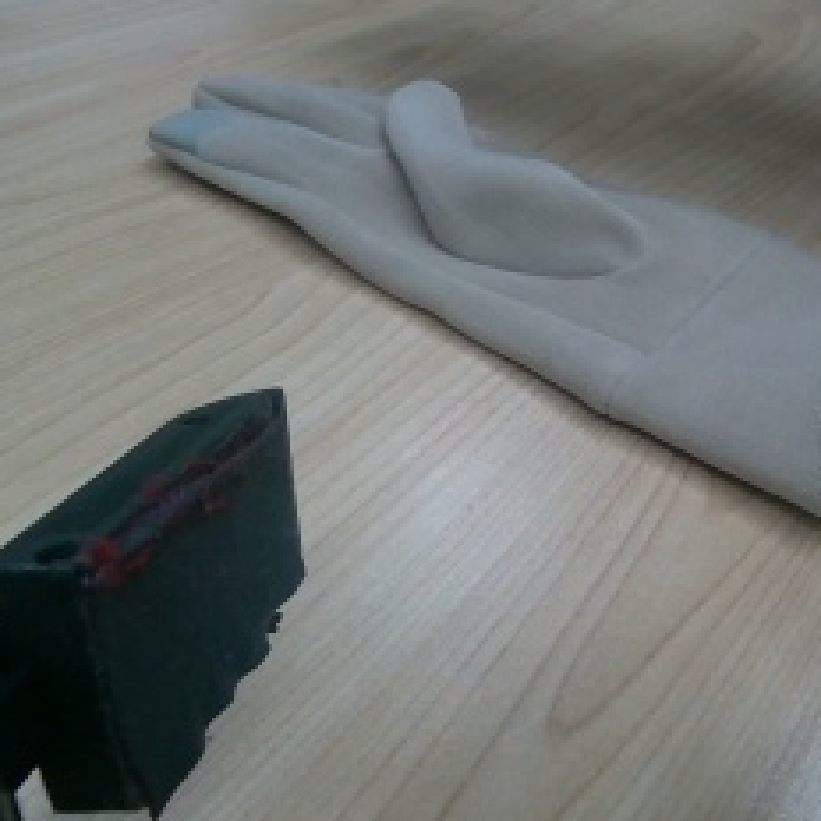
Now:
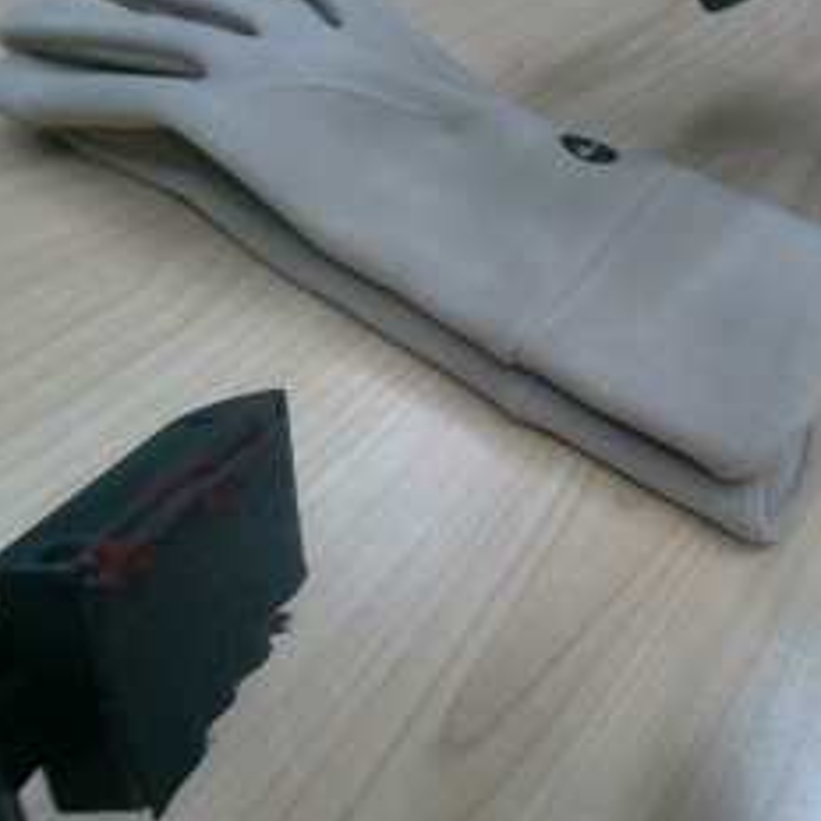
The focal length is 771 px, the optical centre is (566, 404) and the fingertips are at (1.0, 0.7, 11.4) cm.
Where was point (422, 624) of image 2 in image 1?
[529, 610]
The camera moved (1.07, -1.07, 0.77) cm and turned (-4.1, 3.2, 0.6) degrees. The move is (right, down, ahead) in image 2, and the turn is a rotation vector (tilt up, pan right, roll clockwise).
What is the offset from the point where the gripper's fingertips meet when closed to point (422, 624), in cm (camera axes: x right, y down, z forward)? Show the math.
Match in image 1: (529, 610)
Lens distortion: small
Without the rotation = (529, 610) rotated by (4.1, -3.2, -0.6) degrees = (488, 553)
Disparity in y = 553 − 624 = -71 px
Pixels from centre = 553 − 404 = 149 px
Depth = (focal length × move down − pixels from centre × move ahead) ÷ disparity = (771 × (-1.07) − 149 × 0.77) ÷ (-71) = (-824.97 − 114.73) ÷ (-71) = -939.7 ÷ (-71) = 13.2 cm
Right of the camera = (x − centre x) × depth ÷ focal length = (422 − 566) × 13.2 ÷ 771 = -2.5 cm
Down from the camera = (y − centre y) × depth ÷ focal length = (624 − 404) × 13.2 ÷ 771 = 3.8 cm
From the fingertips = (right, down, depth) − fingertips = (-2.5, 3.8, 13.2) − (1.0, 0.7, 11.4) = (-3.5, 3.1, 1.8) cm
If I closed now, would that point be between the fingertips? no
